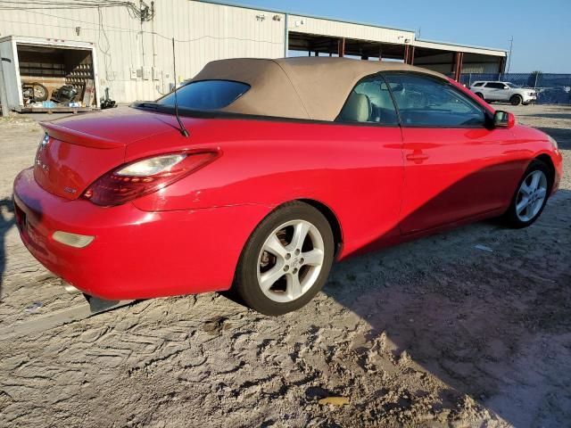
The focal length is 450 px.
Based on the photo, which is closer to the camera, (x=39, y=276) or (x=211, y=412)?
(x=211, y=412)

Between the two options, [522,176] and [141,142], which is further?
[522,176]

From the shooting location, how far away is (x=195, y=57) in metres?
25.2

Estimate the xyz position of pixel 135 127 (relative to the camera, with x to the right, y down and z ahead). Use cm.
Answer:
(-77, -45, 231)

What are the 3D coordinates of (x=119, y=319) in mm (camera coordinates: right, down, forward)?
(-986, 626, 2670)

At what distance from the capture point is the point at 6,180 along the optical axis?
5914mm

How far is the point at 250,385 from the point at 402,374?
756 mm

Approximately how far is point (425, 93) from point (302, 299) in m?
1.97

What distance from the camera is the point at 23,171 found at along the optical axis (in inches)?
116

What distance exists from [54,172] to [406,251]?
2.70 metres

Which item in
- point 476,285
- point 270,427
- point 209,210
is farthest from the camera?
point 476,285

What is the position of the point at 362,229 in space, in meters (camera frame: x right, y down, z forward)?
(0.51, 0.10, 3.01)

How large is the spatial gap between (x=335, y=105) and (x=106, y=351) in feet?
6.41

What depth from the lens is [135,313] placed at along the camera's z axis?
2.74 meters

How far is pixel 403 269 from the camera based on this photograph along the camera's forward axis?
344cm

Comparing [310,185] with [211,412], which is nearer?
[211,412]

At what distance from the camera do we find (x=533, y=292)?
10.3ft

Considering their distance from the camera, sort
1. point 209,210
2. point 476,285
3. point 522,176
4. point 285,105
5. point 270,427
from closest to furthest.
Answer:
point 270,427, point 209,210, point 285,105, point 476,285, point 522,176

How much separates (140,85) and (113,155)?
23.4m

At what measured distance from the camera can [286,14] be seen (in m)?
27.3

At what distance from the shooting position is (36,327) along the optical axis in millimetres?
2547

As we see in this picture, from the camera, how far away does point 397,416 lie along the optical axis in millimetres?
1954

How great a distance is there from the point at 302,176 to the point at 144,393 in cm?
136
